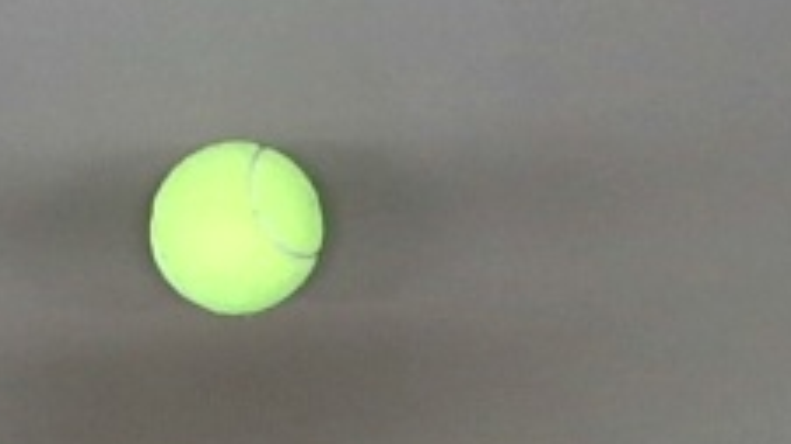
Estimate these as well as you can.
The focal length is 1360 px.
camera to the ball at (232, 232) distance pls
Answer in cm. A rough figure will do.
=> Approx. 49 cm
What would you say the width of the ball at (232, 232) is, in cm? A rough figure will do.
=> Approx. 6 cm
